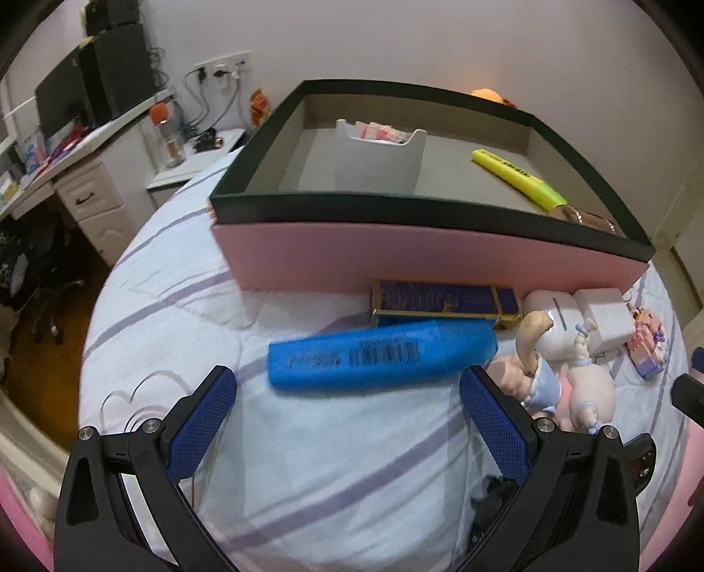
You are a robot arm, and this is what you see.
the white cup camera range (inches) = 5.4
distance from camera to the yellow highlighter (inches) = 7.5
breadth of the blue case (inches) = 1.1
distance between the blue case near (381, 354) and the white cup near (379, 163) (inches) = 4.0
